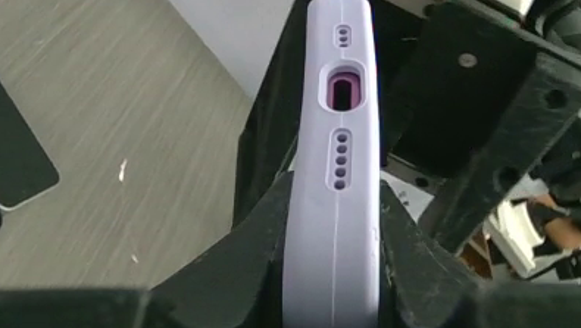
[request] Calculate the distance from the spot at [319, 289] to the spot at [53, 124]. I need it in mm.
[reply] About 561mm, straight-line.
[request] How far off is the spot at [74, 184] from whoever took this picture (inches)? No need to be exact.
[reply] 23in, roughly.
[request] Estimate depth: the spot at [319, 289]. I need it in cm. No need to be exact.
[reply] Approximately 8cm.
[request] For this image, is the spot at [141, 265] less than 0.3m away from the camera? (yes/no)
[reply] no
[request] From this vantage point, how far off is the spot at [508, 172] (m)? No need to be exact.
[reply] About 0.22m from the camera.
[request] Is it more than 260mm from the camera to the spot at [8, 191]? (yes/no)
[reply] yes
